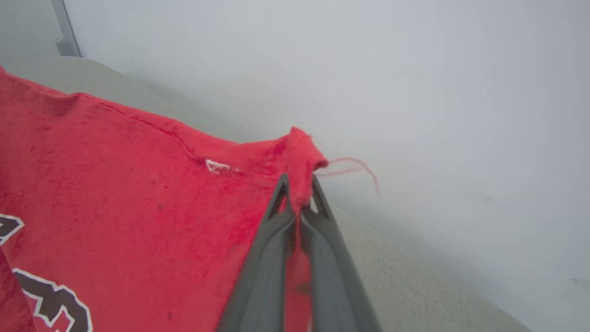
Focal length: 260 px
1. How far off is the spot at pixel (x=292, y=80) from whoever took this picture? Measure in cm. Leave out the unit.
49.0
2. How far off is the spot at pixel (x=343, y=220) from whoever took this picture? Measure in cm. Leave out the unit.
42.1
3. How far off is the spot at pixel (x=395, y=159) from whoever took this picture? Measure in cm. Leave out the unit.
46.6
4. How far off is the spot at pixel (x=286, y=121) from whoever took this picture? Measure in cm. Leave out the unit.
54.7
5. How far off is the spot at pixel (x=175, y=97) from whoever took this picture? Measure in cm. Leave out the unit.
70.4
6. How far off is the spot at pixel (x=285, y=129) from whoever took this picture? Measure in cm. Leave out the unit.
56.4
